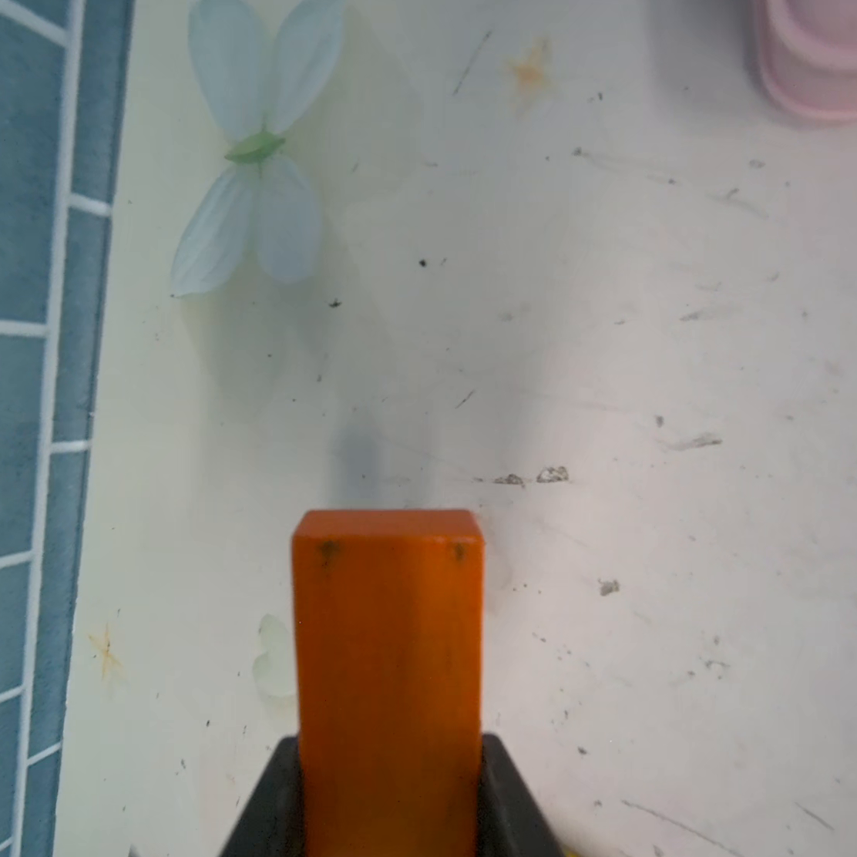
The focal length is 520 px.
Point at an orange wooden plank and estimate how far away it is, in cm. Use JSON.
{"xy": [389, 569], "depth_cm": 7.6}
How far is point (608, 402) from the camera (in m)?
0.137
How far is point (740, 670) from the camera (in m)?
0.127
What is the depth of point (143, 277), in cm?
24.6
